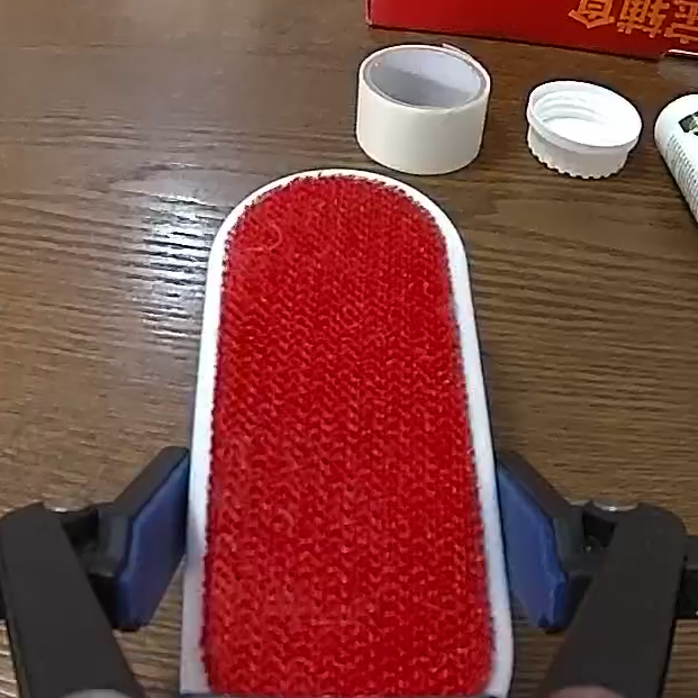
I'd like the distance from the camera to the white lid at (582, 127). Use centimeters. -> 27.9
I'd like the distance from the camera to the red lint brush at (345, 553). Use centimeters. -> 12.6
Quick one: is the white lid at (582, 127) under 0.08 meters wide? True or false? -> True
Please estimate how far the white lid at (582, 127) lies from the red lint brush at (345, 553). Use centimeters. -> 19.6
